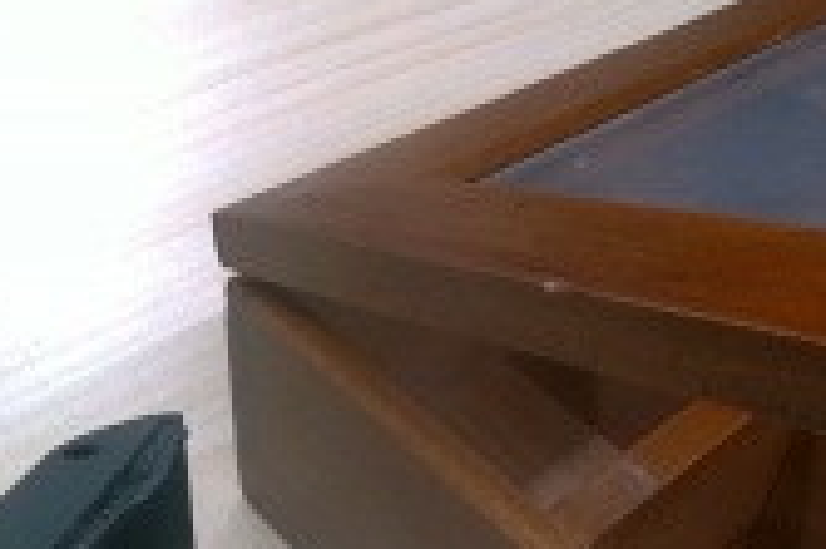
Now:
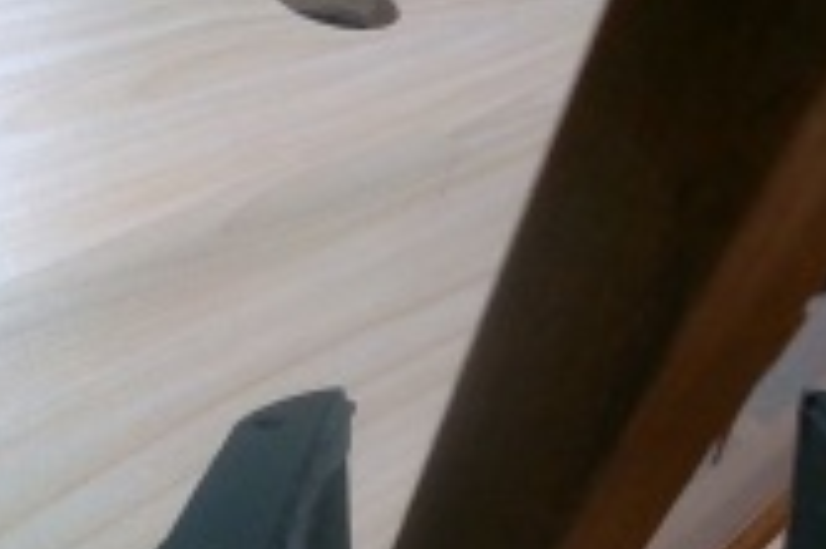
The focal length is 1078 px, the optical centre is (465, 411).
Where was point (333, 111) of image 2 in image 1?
out of view
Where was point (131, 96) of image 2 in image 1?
out of view
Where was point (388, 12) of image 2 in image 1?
out of view
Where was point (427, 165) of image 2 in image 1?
out of view
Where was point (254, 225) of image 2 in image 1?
out of view
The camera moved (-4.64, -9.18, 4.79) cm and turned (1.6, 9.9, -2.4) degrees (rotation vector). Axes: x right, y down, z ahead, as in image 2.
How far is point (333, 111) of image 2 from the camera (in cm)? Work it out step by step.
Match in image 1: out of view, so can't triangulate
Depth ≈ 35.1 cm
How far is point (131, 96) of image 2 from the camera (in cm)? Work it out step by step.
Match in image 1: out of view, so can't triangulate
Depth ≈ 32.7 cm
